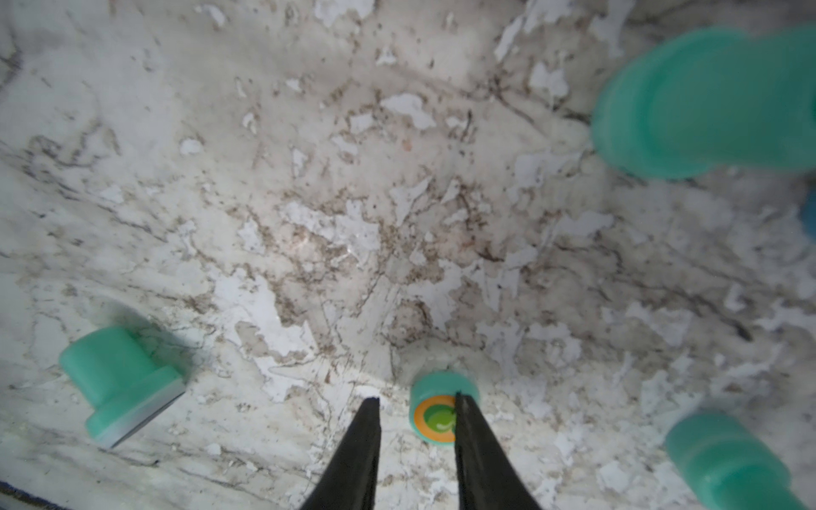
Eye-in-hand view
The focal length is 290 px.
Question: What side-to-side motion aligns the claw with the green tube at (712, 101)?
[A] left by 1.9 inches [B] right by 1.9 inches
Answer: [B] right by 1.9 inches

Question: Could you work out how far sideways the hand needs to shift to line up with the teal cap at (126, 386)?
[A] left by 3.9 inches [B] right by 3.9 inches
Answer: [A] left by 3.9 inches

Question: Find the gripper-frame vertical offset from the pointing axis to the green tube at (712, 101).
[A] up by 3.5 inches [B] down by 3.5 inches
Answer: [A] up by 3.5 inches

